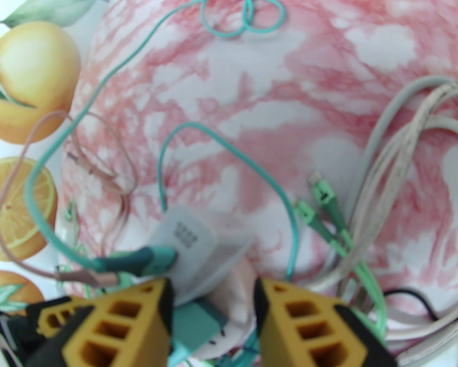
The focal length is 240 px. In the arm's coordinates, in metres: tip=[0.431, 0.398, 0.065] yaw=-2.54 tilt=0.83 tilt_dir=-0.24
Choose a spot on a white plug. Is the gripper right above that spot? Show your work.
White plug: at (210, 241)
Spot straight below the gripper: (280, 257)
Gap right in the picture ≈ 0.001 m
Gap up in the picture ≈ 0.023 m
Picture right, in the arm's axes = (cos(yaw), sin(yaw)) = (cos(-2.54), sin(-2.54)) = (-0.824, -0.566)
Picture up, in the arm's axes = (-sin(yaw), cos(yaw)) = (0.566, -0.824)
Move = gap right × picture right + gap up × picture up = 0.001 × (-0.824, -0.566) + 0.023 × (0.566, -0.824) = (0.012, -0.020) m
Target = tip + move = (0.431, 0.398) + (0.012, -0.020) = (0.443, 0.378) m
Distance to move = √(0.012² + (-0.020)²) = 0.023 m
Lined up (within 0.02 m)? 0.023 ≥ 0.02, so no
